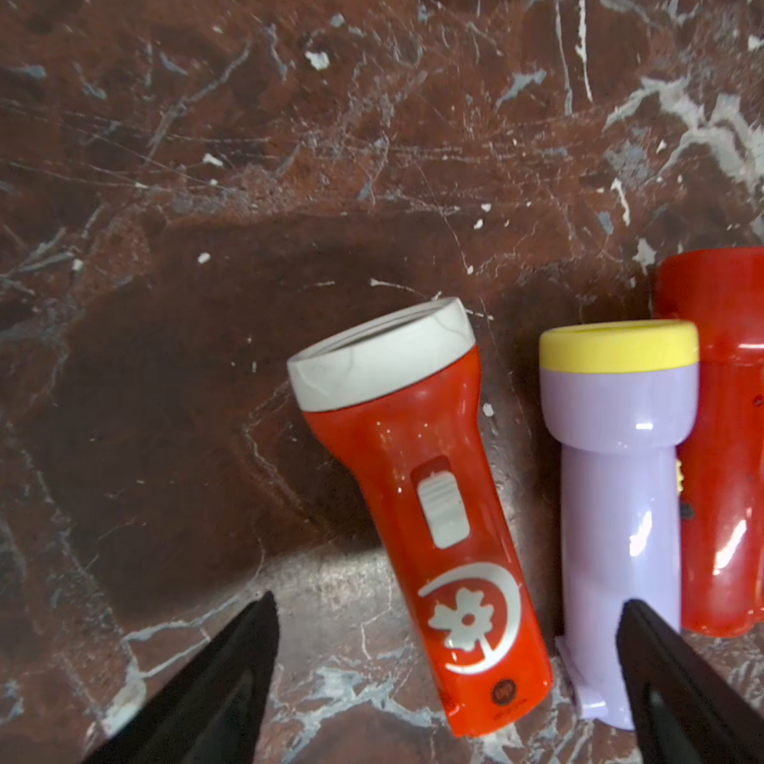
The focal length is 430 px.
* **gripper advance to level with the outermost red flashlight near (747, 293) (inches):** 2.5
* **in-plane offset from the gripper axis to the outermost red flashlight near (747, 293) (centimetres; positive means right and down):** [9.1, -5.2]
